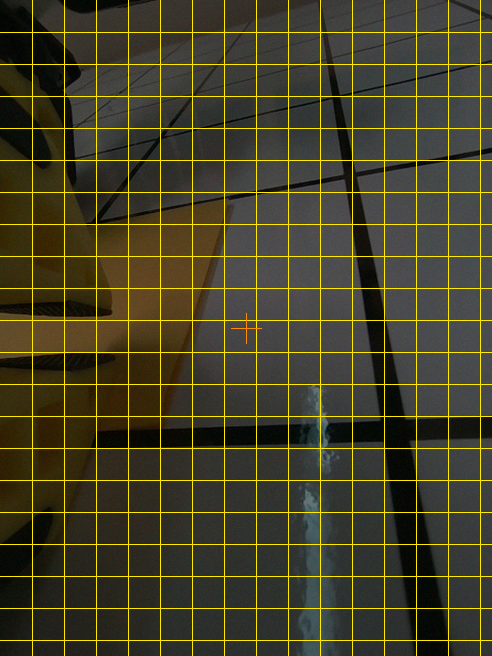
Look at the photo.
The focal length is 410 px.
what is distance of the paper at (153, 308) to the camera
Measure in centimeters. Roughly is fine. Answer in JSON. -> {"answer_cm": 11}
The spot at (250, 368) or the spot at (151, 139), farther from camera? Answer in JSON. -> {"answer": "spot at (151, 139)"}
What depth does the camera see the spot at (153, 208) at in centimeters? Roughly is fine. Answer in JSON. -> {"answer_cm": 16}
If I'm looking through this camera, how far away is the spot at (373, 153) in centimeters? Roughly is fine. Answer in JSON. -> {"answer_cm": 15}
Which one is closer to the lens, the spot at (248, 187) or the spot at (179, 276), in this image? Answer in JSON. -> {"answer": "spot at (179, 276)"}
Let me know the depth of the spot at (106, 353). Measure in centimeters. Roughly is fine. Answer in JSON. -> {"answer_cm": 10}
